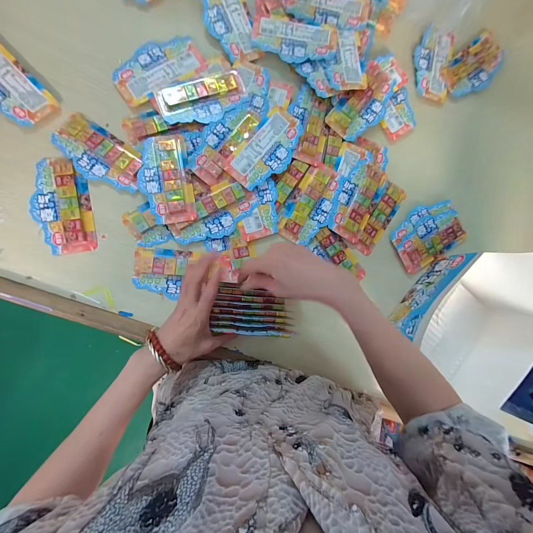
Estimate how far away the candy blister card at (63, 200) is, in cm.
40.2
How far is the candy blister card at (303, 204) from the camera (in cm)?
46.3
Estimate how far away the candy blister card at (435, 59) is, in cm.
52.1
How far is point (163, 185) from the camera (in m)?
0.41
